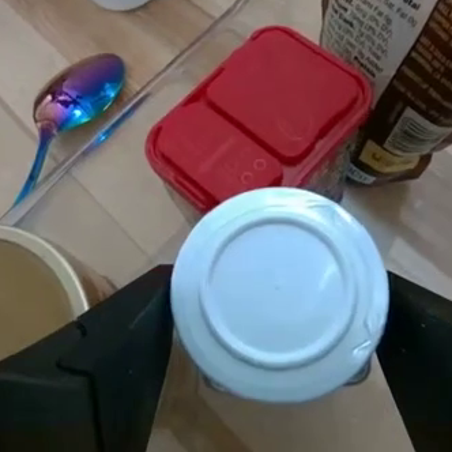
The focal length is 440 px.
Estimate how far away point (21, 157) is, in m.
0.243
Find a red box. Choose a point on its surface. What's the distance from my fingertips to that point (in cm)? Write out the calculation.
Where the fingertips would meet: at (274, 285), depth ≈ 10.9 cm
Red box: at (260, 128), depth ≈ 13.3 cm
Ahead = object depth − fingertip depth = 13.3 − 10.9 = 2.4 cm
Right of the fingertips ≈ -0.2 cm
Down from the fingertips ≈ -4.3 cm
Straight-line distance = √(ahead² + right² + down²) = √(2.4² + (-0.2)² + (-4.3)²) = 4.9 cm
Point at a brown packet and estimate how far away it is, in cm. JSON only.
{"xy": [444, 29], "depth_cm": 13.1}
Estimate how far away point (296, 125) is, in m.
0.132
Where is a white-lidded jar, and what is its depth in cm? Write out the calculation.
Position in the image: (281, 282)
Edge pixels: (172, 295), (387, 295)
Size in pixels = 387 − 172 = 215 px
Real size ≈ 4.3 cm
Depth = focal length × real size / size in pixels = 440 × 4.3 / 215 = 8.8 cm
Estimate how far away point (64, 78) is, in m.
0.247
